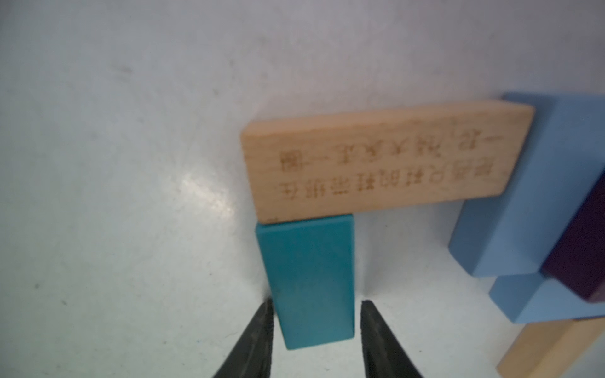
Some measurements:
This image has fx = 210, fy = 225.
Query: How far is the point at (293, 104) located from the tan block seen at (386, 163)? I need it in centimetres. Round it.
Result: Around 3 cm.
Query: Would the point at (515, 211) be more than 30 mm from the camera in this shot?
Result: Yes.
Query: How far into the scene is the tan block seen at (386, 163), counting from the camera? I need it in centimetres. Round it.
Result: I'd estimate 6 cm.
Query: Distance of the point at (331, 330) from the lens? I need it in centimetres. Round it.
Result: About 8 cm from the camera.
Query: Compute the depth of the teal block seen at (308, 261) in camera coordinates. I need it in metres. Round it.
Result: Estimated at 0.07 m.
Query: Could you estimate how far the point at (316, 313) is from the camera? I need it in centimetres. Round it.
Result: I'd say 8 cm.
